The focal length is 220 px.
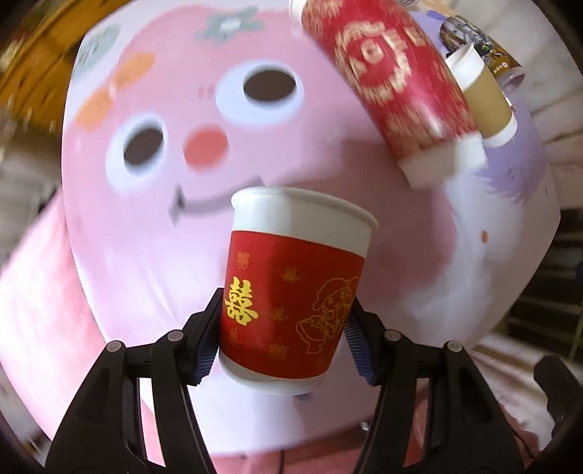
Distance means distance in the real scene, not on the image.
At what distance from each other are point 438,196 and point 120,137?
0.943ft

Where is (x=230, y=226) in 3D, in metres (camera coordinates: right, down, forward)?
(-0.038, -0.002, 0.152)

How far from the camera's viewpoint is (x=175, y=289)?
0.150 metres

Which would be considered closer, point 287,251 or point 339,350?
point 287,251

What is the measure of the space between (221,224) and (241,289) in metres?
0.081

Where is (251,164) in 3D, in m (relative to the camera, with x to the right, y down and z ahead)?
(-0.024, -0.047, 0.154)

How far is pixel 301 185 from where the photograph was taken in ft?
0.507

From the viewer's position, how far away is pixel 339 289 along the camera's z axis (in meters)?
0.082

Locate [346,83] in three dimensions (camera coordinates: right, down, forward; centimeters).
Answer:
(5.3, -12.6, 15.8)

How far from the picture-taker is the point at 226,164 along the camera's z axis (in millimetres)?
153

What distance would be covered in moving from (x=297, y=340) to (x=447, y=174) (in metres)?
0.118

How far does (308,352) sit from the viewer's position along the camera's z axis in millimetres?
79

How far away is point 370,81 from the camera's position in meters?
0.107

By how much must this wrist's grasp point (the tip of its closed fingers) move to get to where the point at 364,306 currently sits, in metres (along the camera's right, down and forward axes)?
(0.060, 0.022, 0.023)

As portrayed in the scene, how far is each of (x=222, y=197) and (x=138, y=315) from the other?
123mm

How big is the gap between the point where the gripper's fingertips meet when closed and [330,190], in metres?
0.075

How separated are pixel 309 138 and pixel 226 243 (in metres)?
0.097

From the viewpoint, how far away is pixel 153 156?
15.2 cm

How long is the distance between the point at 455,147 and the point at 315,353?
0.130 meters

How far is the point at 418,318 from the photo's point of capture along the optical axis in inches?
6.09

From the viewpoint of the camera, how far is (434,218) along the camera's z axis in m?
0.157

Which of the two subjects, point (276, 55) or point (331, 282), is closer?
point (331, 282)

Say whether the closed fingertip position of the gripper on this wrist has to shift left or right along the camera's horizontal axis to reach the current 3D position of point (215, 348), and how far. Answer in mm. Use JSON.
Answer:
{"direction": "left", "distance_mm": 32}

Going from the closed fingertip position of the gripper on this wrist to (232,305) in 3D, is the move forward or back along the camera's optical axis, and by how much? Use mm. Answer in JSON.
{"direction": "back", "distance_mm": 47}
